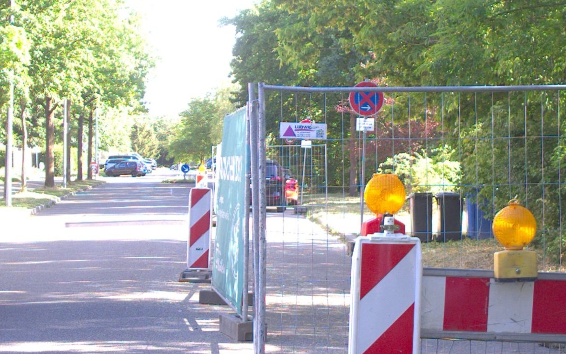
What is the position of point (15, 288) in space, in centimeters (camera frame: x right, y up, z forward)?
(-321, -133, 1902)

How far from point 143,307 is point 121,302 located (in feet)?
2.13

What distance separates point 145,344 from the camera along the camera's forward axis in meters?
13.2

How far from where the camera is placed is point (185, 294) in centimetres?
1812

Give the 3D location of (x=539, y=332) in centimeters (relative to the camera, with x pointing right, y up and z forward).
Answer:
(113, -68, 709)

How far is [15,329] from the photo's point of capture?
1459 centimetres

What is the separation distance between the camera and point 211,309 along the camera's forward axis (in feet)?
53.6

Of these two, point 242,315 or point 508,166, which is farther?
point 508,166

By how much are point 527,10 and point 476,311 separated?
37.9 ft

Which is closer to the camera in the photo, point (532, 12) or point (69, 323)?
point (69, 323)

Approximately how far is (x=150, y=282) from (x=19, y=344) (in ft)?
21.1

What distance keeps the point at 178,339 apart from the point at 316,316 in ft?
8.92

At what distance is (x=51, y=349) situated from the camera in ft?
42.3

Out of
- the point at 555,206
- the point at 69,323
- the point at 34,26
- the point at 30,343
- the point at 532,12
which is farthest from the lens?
the point at 34,26

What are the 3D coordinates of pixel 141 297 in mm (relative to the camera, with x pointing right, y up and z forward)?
(-1570, -1331, 17652)

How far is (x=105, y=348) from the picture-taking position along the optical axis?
42.2 feet

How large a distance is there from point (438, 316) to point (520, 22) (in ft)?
31.5

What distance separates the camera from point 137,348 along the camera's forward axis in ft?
42.3

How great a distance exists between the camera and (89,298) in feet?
57.9

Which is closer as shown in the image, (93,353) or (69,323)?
(93,353)

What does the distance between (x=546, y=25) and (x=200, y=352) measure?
298 inches

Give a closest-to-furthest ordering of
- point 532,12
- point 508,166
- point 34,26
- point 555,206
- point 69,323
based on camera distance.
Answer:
point 69,323, point 532,12, point 555,206, point 508,166, point 34,26

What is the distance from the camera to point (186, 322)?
15.0 metres
